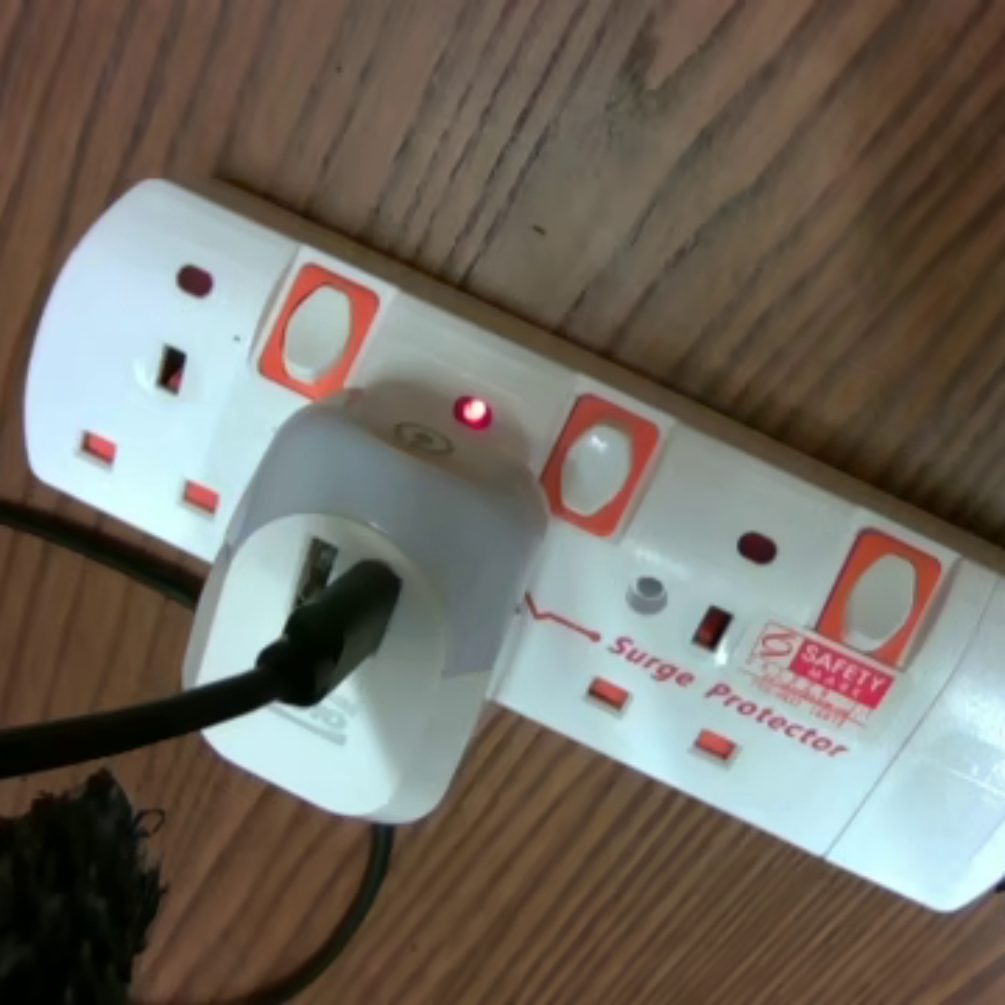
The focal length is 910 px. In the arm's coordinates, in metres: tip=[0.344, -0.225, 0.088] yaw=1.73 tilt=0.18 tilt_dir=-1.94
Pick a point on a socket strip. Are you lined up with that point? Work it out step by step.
Socket strip: at (783, 640)
Spot straight below the gripper: (663, 573)
Offset right in the image ≈ 0.022 m
Offset up in the image ≈ -0.011 m
Image right, in the arm's axes = (cos(yaw), sin(yaw)) = (cos(1.73), sin(1.73)) = (-0.159, 0.987)
Image up, in the arm's axes = (-sin(yaw), cos(yaw)) = (-0.987, -0.159)
Move = offset right × image right + offset up × image up = 0.022 × (-0.159, 0.987) + (-0.011) × (-0.987, -0.159) = (0.007, 0.023) m
New position = tip + move = (0.344, -0.225) + (0.007, 0.023) = (0.351, -0.202) m
Distance to move = √(0.007² + 0.023²) = 0.024 m
Lined up (within 0.02 m)? 0.024 ≥ 0.02, so no
